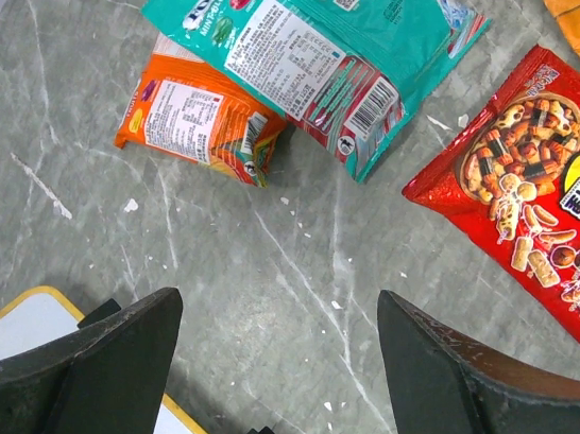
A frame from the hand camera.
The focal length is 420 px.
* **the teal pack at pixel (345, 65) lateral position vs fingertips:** right: 3 cm
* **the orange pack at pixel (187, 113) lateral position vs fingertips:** left: 8 cm
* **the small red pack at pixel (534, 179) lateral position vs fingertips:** right: 13 cm
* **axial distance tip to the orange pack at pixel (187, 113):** 17 cm
